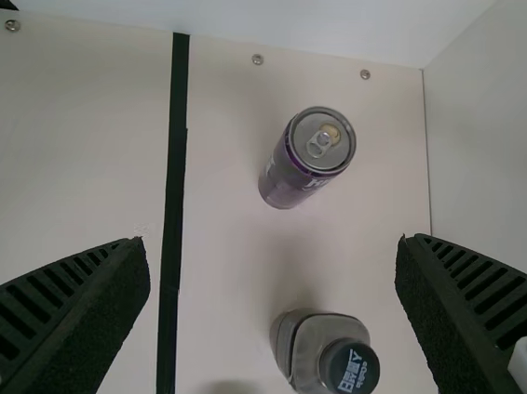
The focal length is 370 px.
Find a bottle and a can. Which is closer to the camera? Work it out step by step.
Bottle: pixel (326, 358), depth ≈ 25.2 cm
Can: pixel (315, 149), depth ≈ 27.8 cm
Comparison: 25.2 < 27.8
Answer: bottle
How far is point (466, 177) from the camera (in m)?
0.410
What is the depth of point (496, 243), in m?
0.366
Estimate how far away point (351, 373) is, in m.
0.246
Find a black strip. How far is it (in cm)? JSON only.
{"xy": [179, 90], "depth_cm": 41.0}
